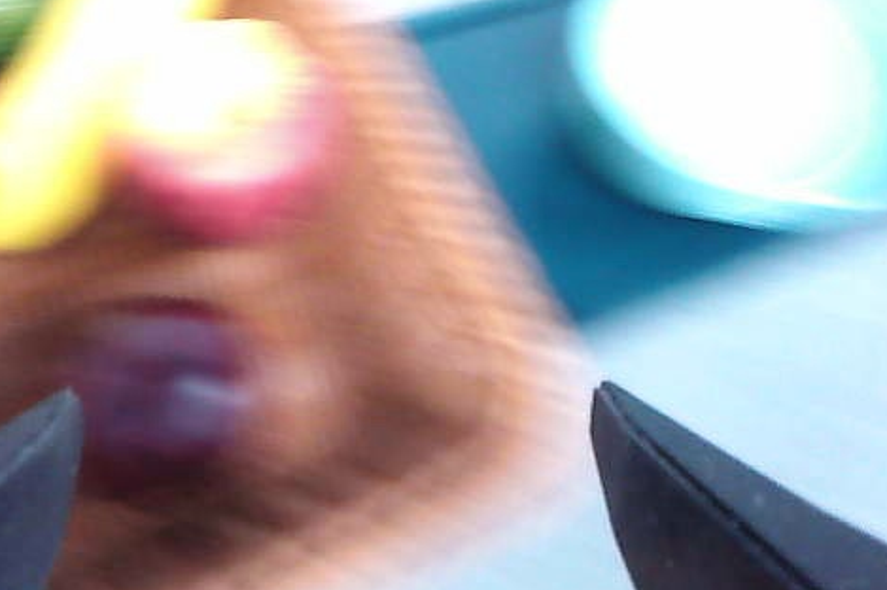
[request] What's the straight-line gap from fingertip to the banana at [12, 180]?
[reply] Around 175 millimetres.
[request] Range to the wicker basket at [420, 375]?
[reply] Around 276 millimetres.
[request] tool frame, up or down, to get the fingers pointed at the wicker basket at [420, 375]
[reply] Down.
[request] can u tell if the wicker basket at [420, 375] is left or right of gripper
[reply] Right.
